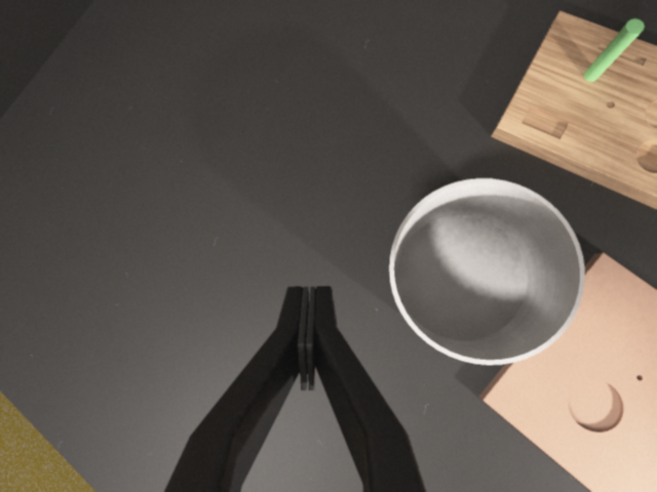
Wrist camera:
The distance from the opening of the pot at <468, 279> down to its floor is 3.3 inches.
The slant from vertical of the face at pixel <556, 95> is 90°.
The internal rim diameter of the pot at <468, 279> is 4.7 inches.
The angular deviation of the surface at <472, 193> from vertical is 1°.
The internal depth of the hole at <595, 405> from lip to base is 0.2 inches.
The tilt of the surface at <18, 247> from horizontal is 0°.
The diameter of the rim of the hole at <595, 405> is 1.6 inches.
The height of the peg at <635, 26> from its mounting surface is 2.4 inches.
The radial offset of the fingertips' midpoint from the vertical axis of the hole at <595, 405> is 8.3 inches.
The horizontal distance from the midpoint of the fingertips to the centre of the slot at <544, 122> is 9.1 inches.
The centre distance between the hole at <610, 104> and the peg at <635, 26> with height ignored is 1.2 inches.
